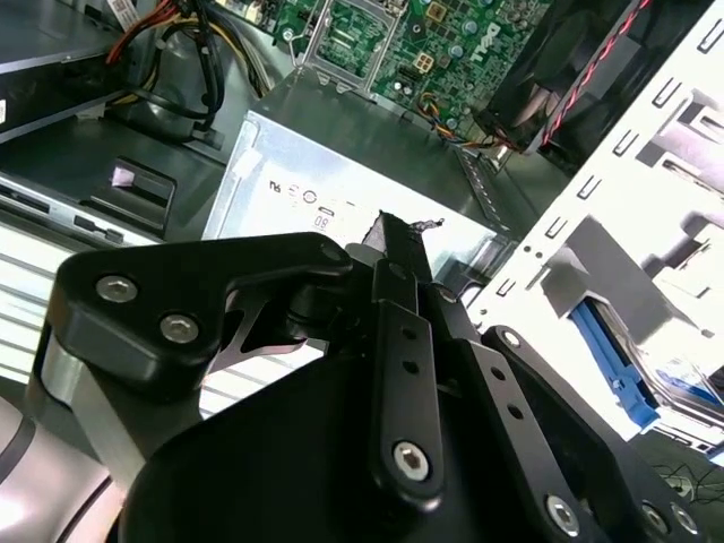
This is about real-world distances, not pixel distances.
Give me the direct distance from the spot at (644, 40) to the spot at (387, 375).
My estimate is 7.1 inches.
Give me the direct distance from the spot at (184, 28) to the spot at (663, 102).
My estimate is 11.3 inches.
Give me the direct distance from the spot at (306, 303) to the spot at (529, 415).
My estimate is 2.2 inches.
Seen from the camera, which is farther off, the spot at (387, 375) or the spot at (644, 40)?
Probably the spot at (644, 40).
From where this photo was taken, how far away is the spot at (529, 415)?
Estimated at 3.2 inches.
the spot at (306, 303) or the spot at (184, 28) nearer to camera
It looks like the spot at (306, 303) is nearer.
